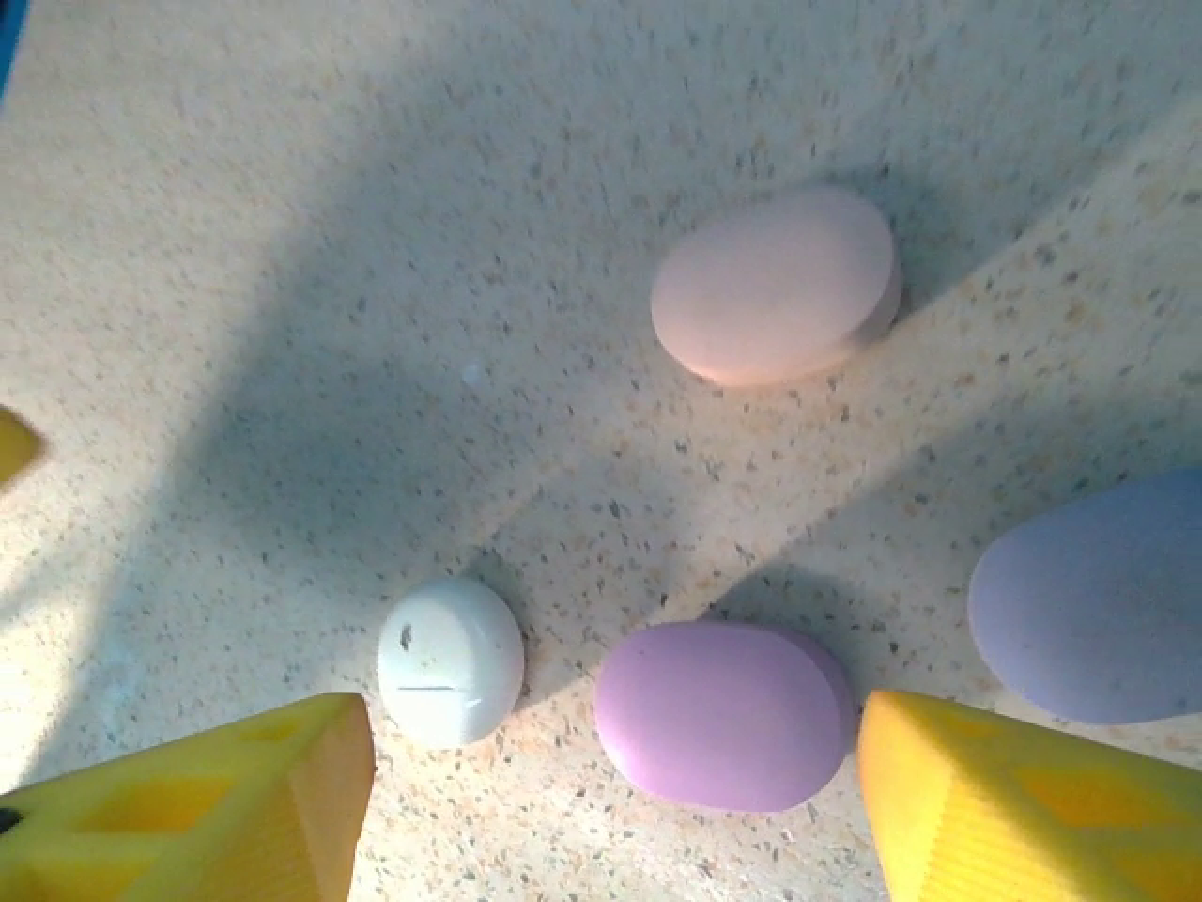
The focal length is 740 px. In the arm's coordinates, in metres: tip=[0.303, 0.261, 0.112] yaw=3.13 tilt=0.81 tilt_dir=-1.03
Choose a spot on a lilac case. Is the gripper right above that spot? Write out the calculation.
Lilac case: pixel (725, 715)
Going straight down, the gripper lands at: (781, 681)
Gap right in the image ~ -0.013 m
Gap up in the image ~ -0.007 m
Image right, in the arm's axes = (cos(yaw), sin(yaw)) = (cos(3.13), sin(3.13)) = (-1.000, 0.012)
Image up, in the arm's axes = (-sin(yaw), cos(yaw)) = (-0.012, -1.000)
Move = gap right * image right + gap up * image up = -0.013 * (-1.000, 0.012) + (-0.007) * (-0.012, -1.000) = (0.013, 0.007) m
Target = tip + move = (0.303, 0.261) + (0.013, 0.007) = (0.316, 0.268) m
Distance to move = sqrt(0.013**2 + 0.007**2) = 0.015 m
Lined up (within 0.02 m)? 0.015 < 0.02, so yes
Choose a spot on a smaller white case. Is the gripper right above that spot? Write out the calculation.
Smaller white case: pixel (451, 660)
Going straight down, the gripper lands at: (781, 681)
Gap right in the image ~ -0.095 m
Gap up in the image ~ 0.002 m
Image right, in the arm's axes = (cos(yaw), sin(yaw)) = (cos(3.13), sin(3.13)) = (-1.000, 0.012)
Image up, in the arm's axes = (-sin(yaw), cos(yaw)) = (-0.012, -1.000)
Move = gap right * image right + gap up * image up = -0.095 * (-1.000, 0.012) + 0.002 * (-0.012, -1.000) = (0.095, -0.003) m
Target = tip + move = (0.303, 0.261) + (0.095, -0.003) = (0.398, 0.258) m
Distance to move = sqrt(0.095**2 + (-0.003)**2) = 0.095 m
Lined up (within 0.02 m)? 0.095 >= 0.02, so no
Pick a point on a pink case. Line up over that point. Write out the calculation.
Pink case: pixel (774, 284)
Going straight down, the gripper lands at: (781, 681)
Gap right in the image ~ 0.005 m
Gap up in the image ~ 0.089 m
Image right, in the arm's axes = (cos(yaw), sin(yaw)) = (cos(3.13), sin(3.13)) = (-1.000, 0.012)
Image up, in the arm's axes = (-sin(yaw), cos(yaw)) = (-0.012, -1.000)
Move = gap right * image right + gap up * image up = 0.005 * (-1.000, 0.012) + 0.089 * (-0.012, -1.000) = (-0.006, -0.089) m
Target = tip + move = (0.303, 0.261) + (-0.006, -0.089) = (0.297, 0.172) m
Distance to move = sqrt((-0.006)**2 + (-0.089)**2) = 0.089 m
Lined up before moving (within 0.02 m)? 0.089 >= 0.02, so no
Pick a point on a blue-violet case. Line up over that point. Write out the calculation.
Blue-violet case: pixel (1099, 596)
Going straight down, the gripper lands at: (781, 681)
Gap right in the image ~ 0.060 m
Gap up in the image ~ 0.017 m
Image right, in the arm's axes = (cos(yaw), sin(yaw)) = (cos(3.13), sin(3.13)) = (-1.000, 0.012)
Image up, in the arm's axes = (-sin(yaw), cos(yaw)) = (-0.012, -1.000)
Move = gap right * image right + gap up * image up = 0.060 * (-1.000, 0.012) + 0.017 * (-0.012, -1.000) = (-0.060, -0.016) m
Target = tip + move = (0.303, 0.261) + (-0.060, -0.016) = (0.243, 0.245) m
Distance to move = sqrt((-0.060)**2 + (-0.016)**2) = 0.062 m
Lined up before moving (within 0.02 m)? 0.062 >= 0.02, so no
